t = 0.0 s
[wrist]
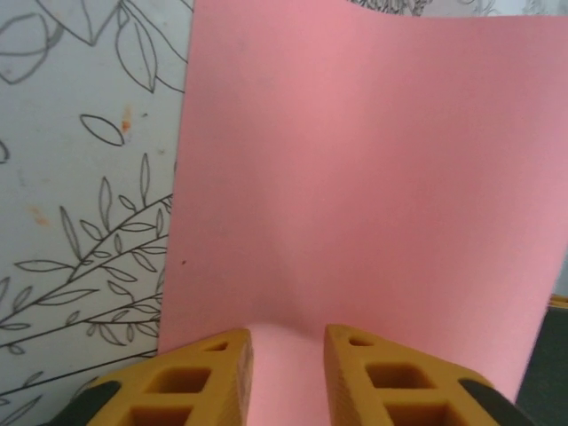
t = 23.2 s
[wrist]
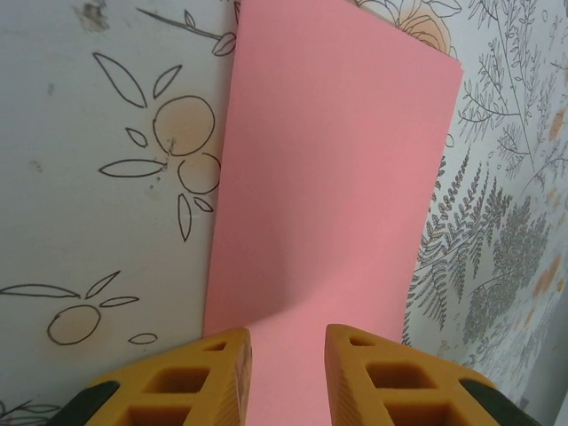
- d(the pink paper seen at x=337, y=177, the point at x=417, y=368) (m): 0.052
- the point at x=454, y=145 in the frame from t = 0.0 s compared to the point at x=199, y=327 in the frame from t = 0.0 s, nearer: point at x=199, y=327 in the frame from t = 0.0 s
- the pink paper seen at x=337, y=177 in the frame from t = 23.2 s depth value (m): 0.099
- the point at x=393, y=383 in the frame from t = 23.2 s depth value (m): 0.073
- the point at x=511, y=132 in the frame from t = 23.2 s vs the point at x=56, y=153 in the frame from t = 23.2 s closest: point at x=56, y=153 in the frame from t = 23.2 s
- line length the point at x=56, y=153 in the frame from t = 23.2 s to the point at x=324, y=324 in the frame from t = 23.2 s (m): 0.092
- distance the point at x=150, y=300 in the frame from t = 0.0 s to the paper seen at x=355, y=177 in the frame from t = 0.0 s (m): 0.061
